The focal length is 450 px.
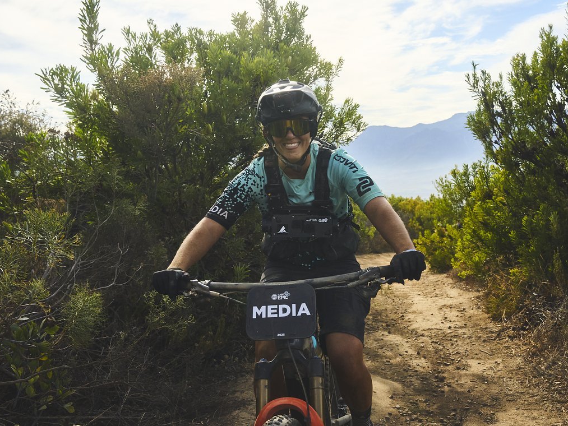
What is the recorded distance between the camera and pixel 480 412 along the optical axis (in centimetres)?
398

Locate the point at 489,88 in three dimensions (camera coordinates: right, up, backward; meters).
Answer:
(2.94, 1.77, -6.39)

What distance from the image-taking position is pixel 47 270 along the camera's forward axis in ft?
10.0

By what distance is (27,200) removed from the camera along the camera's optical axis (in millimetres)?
4129

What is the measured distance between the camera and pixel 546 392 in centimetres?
400

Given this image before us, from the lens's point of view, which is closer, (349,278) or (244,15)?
(349,278)

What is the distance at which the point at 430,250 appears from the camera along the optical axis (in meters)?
10.5

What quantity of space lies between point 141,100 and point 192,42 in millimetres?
1938

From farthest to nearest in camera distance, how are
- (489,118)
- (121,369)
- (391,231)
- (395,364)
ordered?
(489,118), (395,364), (121,369), (391,231)

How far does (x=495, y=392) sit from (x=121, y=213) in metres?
3.93

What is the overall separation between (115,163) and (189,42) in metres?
2.44

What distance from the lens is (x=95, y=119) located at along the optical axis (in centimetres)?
479

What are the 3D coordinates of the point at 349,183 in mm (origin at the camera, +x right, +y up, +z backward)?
(412, 186, -2859)

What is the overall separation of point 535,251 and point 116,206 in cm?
467

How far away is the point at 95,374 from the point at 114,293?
70cm

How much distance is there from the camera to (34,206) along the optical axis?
394 cm

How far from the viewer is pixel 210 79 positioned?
18.8 feet

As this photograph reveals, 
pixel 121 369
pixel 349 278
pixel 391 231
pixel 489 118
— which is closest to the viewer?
pixel 349 278

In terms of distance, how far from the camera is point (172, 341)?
4.09 m

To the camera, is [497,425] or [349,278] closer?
[349,278]

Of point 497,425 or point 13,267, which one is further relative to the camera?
point 497,425

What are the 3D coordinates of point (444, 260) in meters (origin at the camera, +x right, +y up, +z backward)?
(3.51, -1.03, -9.79)

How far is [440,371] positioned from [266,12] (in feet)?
18.9
